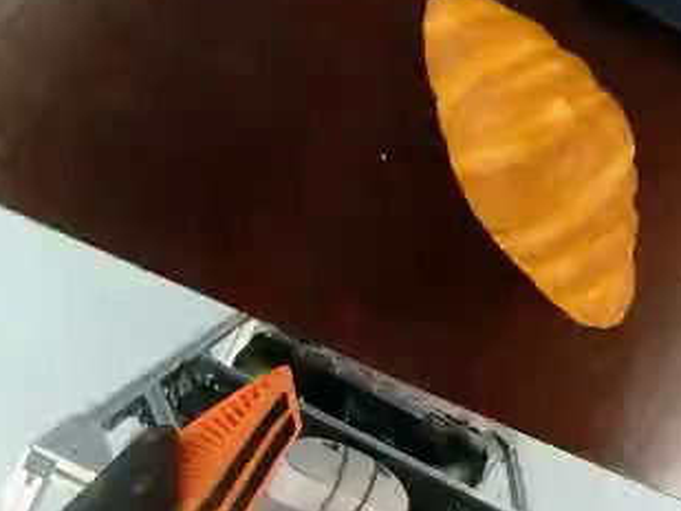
Query: Check if the spot at (42,71) is closer to camera than the spot at (336,501).
[A] Yes
[B] No
Result: A
Query: depth from camera for the spot at (51,100)
[A] 0.532 m
[B] 0.122 m
[C] 0.255 m
Result: C
Query: Camera distance of the spot at (137,364)?
[A] 1.977 m
[B] 7.290 m
[C] 1.030 m
[D] 3.797 m
Result: C
Query: please estimate depth for the spot at (384,503)
[A] 0.236 m
[B] 0.632 m
[C] 0.386 m
[D] 1.034 m
Result: B
Query: Let me know the depth of the spot at (210,100).
[A] 0.138 m
[B] 0.242 m
[C] 0.423 m
Result: B
Query: Determine the distance from the spot at (42,71) to the spot at (384,503).
[A] 0.267 m
[B] 0.129 m
[C] 0.554 m
Result: C
Query: I'm wondering how far the spot at (51,100) is from the spot at (210,100).
[A] 0.108 m
[B] 0.062 m
Result: B
Query: please estimate depth for the spot at (18,269)
[A] 0.487 m
[B] 1.036 m
[C] 0.229 m
[D] 2.205 m
Result: B
